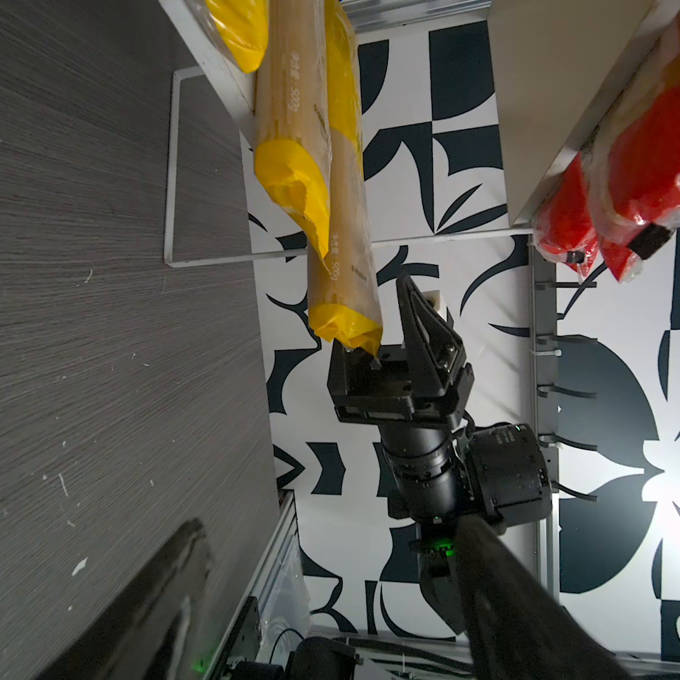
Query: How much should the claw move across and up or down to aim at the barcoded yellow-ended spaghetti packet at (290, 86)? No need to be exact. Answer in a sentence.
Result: Shift 1 inch to the left and 4 inches up.
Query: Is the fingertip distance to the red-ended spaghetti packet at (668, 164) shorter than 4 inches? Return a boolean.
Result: false
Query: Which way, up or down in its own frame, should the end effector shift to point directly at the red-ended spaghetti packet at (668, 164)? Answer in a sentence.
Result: In the gripper's frame, pointing straight at the red-ended spaghetti packet at (668, 164) requires the gripper to move up.
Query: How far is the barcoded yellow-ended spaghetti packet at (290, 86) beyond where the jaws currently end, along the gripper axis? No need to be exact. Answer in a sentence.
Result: I'd say 6 inches.
